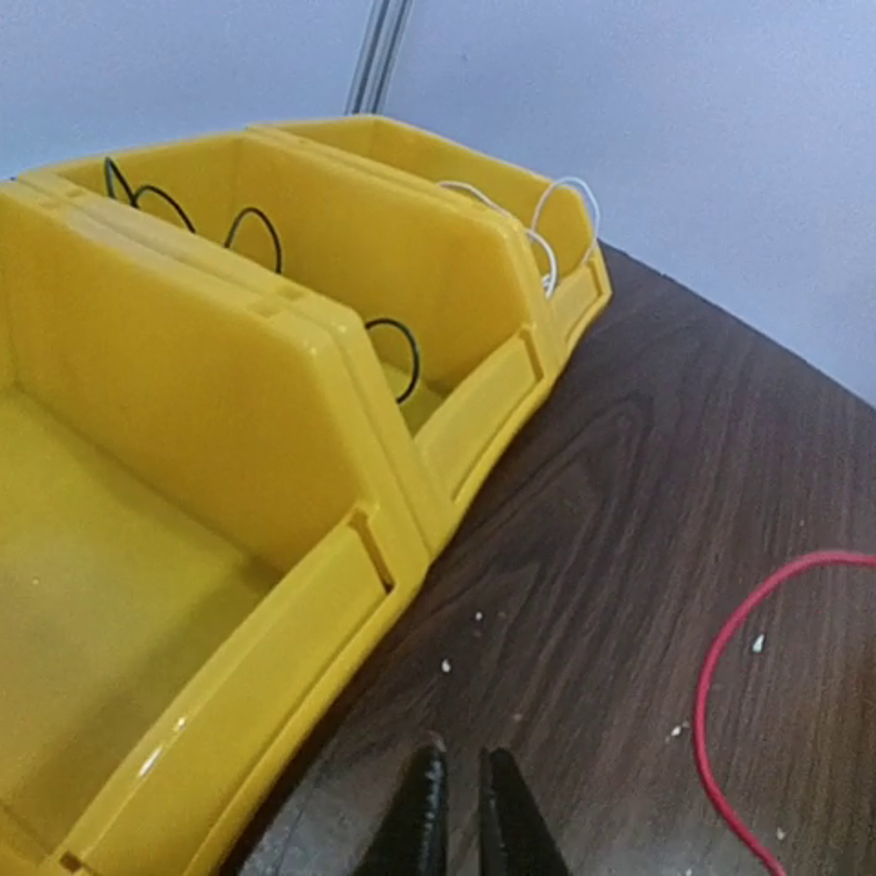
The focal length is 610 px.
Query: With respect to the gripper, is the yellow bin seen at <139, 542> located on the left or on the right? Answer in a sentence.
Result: Relative to my fingers, the yellow bin seen at <139, 542> is on my left.
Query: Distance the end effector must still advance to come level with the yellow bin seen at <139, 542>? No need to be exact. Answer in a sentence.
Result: The forward distance from the fingertips along the approach axis to the yellow bin seen at <139, 542> is 7cm.
